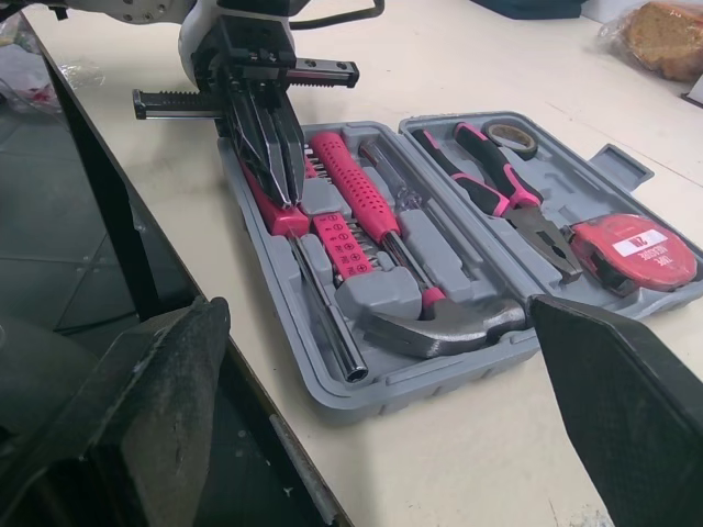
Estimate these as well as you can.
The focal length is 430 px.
How far does the open case located at (460, 369) lie from the point of view of this shot in cm? A rough figure will do. Don't use digits. seventeen centimetres
Depth estimate for pixel (153, 283), please. (Unit: cm) A rough figure will do. Don't use digits. eighty centimetres
Camera-wise, pixel (568, 186) or pixel (191, 257), which is closer? pixel (191, 257)
What's the camera depth reading for pixel (597, 124) in cm? A rough figure will do. Don't use digits. forty-two centimetres
Find the real distance, not the image one, between pixel (153, 283) and the open case located at (460, 369). (Unit: cm) A rough figure will do. Don't use digits. seventy-five centimetres
